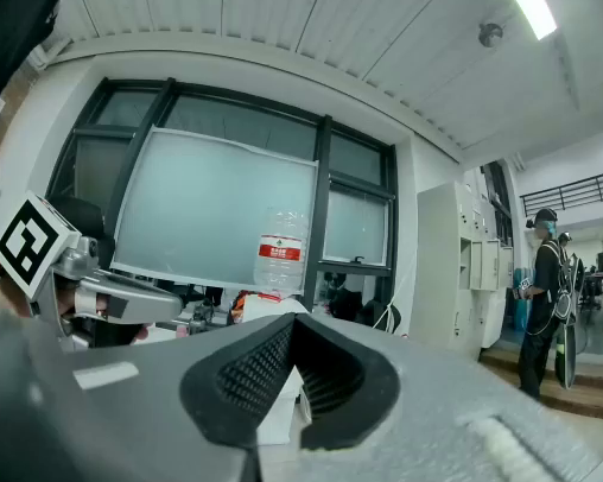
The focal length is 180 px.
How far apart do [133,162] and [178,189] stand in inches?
18.44

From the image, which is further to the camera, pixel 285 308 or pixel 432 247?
pixel 432 247

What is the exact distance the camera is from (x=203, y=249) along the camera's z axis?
4.168 ft

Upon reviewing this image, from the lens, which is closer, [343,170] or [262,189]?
[262,189]

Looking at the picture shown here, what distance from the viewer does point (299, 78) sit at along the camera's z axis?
124.7cm

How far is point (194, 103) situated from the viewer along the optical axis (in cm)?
131.0

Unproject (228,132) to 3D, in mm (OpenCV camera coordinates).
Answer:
(-674, -1002, 1419)

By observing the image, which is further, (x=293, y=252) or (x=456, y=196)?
(x=456, y=196)

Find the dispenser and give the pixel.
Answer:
(275, 418)

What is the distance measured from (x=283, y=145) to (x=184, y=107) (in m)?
1.072

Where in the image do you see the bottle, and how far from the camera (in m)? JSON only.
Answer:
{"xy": [280, 252], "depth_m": 0.778}

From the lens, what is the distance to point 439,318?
3.862ft

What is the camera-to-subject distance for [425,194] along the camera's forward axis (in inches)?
58.21

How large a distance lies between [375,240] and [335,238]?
480mm

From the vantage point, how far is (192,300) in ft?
4.390

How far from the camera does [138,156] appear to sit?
1056 mm

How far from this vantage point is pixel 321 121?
1.657 m

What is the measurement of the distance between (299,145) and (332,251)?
1.093m

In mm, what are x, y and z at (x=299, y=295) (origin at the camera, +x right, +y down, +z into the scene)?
(-14, 461, 1503)
